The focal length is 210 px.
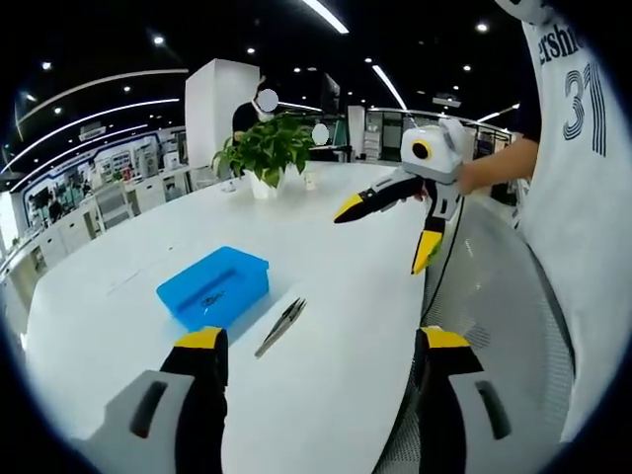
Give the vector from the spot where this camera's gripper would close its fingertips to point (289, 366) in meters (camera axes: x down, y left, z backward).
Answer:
(0.096, 0.039, -0.098)

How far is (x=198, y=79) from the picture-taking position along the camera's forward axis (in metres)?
2.140

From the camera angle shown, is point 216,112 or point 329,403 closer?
point 329,403

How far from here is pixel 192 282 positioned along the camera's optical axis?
30.8 centimetres

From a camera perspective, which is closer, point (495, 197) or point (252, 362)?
point (252, 362)

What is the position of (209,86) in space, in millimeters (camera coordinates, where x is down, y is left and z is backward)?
(-2223, 1614, -2139)

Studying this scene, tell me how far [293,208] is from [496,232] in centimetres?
59.2

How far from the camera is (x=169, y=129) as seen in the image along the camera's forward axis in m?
3.484

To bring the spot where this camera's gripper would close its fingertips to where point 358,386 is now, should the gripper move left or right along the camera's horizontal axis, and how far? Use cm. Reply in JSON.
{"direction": "right", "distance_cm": 4.0}

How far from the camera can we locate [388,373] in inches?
7.78

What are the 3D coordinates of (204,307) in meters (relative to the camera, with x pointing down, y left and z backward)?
(0.114, 0.187, -0.290)

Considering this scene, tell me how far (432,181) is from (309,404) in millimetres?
301

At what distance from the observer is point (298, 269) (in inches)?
15.61

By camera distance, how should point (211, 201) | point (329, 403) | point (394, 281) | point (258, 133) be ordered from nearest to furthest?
point (329, 403), point (394, 281), point (258, 133), point (211, 201)

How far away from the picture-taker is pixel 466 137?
18.6cm

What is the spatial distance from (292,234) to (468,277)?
1.340 ft

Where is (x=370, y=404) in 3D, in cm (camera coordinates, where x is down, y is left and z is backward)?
(17.8, -5.4, -16.5)

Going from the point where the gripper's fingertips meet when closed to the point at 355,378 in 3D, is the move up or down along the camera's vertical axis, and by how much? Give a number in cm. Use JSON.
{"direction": "down", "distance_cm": 10.3}

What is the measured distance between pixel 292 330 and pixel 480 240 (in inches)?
12.90

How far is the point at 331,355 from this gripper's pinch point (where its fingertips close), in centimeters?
14.3

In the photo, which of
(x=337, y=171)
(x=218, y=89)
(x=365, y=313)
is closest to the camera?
(x=365, y=313)

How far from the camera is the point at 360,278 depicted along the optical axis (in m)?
0.365

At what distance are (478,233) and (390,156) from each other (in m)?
6.089

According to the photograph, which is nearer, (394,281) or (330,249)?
(394,281)

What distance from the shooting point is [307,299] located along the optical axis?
0.322 m

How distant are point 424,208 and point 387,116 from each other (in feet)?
18.921

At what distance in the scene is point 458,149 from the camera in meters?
0.193
